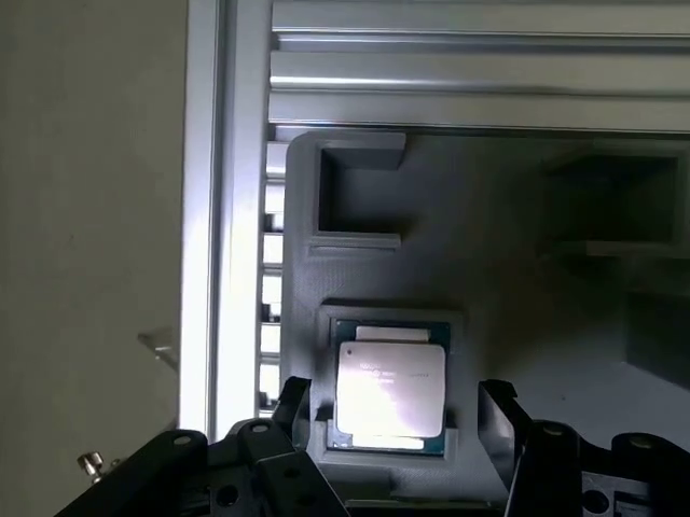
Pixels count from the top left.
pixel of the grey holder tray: 496,236
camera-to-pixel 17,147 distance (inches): 42.1
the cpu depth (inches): 6.4
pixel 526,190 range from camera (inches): 6.7
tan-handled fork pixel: can't see any tan-handled fork
